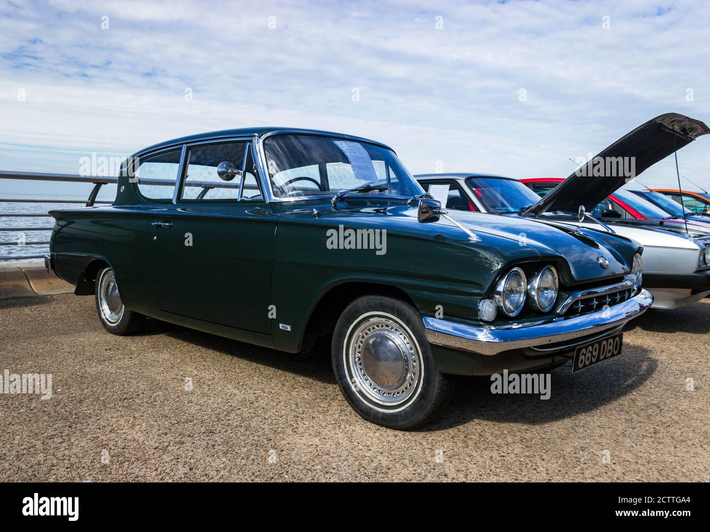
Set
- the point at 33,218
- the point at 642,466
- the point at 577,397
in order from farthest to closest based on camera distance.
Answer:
the point at 33,218
the point at 577,397
the point at 642,466

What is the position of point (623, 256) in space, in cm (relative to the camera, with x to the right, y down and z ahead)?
(189, -7, 399)

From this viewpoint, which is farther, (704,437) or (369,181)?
(369,181)

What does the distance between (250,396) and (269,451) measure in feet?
2.69

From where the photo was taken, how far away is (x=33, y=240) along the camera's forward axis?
25.1 feet

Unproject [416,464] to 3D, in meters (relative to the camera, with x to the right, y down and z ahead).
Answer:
(0.29, 0.93, 2.66)

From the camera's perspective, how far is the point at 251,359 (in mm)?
4361

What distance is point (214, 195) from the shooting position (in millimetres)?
4112

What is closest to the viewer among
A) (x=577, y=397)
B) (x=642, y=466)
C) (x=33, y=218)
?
(x=642, y=466)

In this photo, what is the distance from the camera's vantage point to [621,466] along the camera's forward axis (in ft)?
8.70

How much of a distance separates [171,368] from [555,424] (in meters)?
2.64

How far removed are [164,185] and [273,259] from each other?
169cm

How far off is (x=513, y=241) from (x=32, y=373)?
11.1 feet

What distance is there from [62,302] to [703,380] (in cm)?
653

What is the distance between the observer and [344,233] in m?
3.11

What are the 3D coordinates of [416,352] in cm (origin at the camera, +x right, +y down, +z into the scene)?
(31, 44, 291)

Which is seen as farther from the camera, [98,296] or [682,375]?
[98,296]

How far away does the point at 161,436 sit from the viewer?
2.95 m

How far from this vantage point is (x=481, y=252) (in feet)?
8.74

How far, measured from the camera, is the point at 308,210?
3.51 meters

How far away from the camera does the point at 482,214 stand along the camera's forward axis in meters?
3.69

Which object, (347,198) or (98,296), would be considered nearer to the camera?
(347,198)
